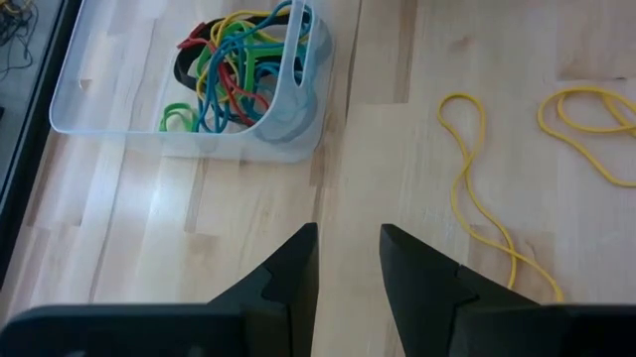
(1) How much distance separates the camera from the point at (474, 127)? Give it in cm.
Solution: Maybe 20.6 centimeters.
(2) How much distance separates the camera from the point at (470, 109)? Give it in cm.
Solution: Maybe 20.9 centimeters.
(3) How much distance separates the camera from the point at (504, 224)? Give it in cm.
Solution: Maybe 18.8 centimeters.
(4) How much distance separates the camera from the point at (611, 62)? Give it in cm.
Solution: Maybe 18.6 centimeters.
